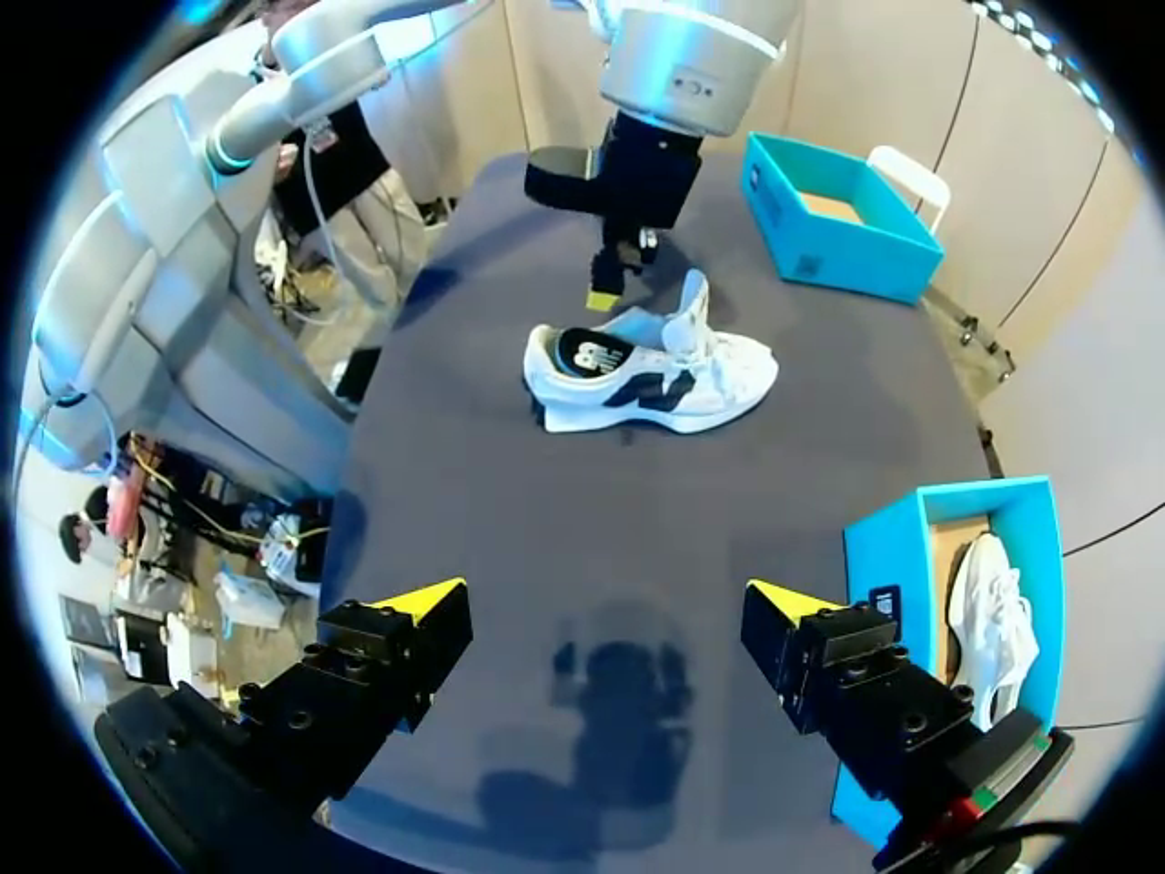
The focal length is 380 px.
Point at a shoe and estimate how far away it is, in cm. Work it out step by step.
Position in the image: (685, 377)
Endpoints: (628, 310), (672, 431)
Apparent span = √((672 − 628)² + (431 − 310)²) = 129 px
Physical span ≈ 14.4 cm
Depth = focal length × physical span / apparent span = 380 × 14.4 / 129 = 42.4 cm
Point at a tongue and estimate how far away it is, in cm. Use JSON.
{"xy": [685, 332], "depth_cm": 32.1}
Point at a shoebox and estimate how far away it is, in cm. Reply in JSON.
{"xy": [840, 228], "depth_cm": 42.6}
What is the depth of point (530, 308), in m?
0.54
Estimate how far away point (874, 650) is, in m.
0.06
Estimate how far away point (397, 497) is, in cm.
42.2
